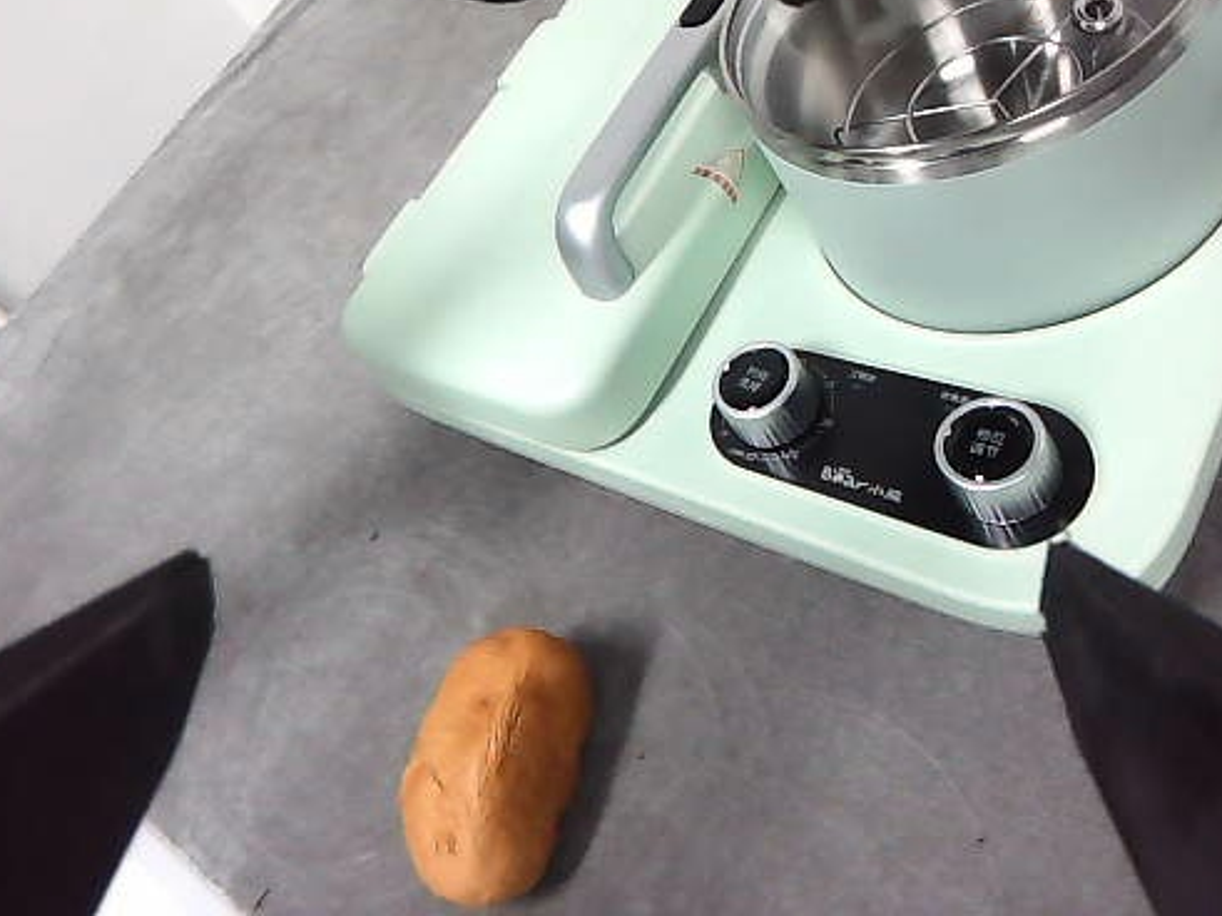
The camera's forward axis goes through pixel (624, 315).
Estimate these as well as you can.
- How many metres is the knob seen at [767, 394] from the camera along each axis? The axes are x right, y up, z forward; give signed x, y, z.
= (0.049, -0.027, 0.383)
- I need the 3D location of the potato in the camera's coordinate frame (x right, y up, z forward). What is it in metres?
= (-0.044, -0.150, 0.383)
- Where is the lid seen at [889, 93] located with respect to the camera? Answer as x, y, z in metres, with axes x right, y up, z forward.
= (0.094, 0.079, 0.397)
